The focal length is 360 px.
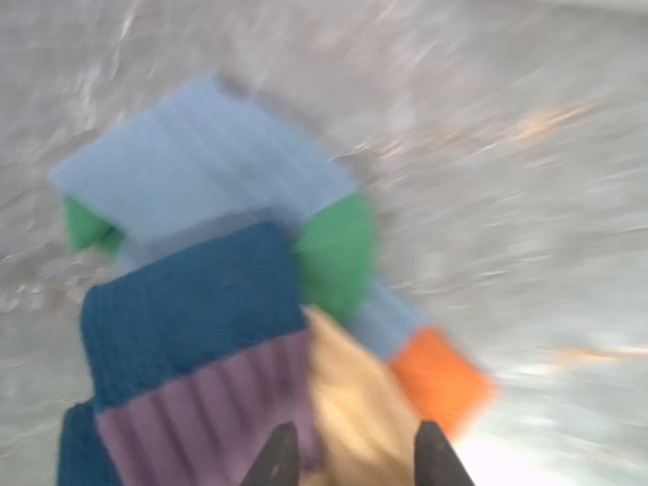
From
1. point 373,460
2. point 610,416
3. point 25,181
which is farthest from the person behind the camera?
point 25,181

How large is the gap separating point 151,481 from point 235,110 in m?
0.141

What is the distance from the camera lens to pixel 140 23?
17.9cm

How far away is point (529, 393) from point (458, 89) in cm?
13.6

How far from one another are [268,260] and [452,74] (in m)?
0.118

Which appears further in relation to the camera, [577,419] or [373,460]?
[577,419]

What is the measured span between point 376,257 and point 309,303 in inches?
1.47

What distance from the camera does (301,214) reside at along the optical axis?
0.544 feet

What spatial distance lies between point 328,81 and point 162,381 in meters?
0.136

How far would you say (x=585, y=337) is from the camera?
15.9cm

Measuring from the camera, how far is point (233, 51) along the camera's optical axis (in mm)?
176

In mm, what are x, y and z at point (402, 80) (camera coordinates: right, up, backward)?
(38, 72, -170)

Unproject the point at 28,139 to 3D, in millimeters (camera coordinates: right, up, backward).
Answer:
(-138, 46, -181)

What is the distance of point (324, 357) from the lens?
14.0 centimetres

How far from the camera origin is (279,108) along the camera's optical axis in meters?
0.173

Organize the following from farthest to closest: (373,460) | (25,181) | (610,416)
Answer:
1. (25,181)
2. (610,416)
3. (373,460)

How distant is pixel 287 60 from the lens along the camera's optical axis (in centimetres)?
17.4

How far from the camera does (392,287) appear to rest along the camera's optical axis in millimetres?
165

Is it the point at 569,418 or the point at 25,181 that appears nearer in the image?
the point at 569,418

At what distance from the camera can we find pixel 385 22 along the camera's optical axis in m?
0.171

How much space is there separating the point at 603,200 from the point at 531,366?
79mm

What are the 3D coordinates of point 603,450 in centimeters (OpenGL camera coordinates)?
(12.7, -8.8, -15.7)

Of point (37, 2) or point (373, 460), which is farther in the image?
point (37, 2)
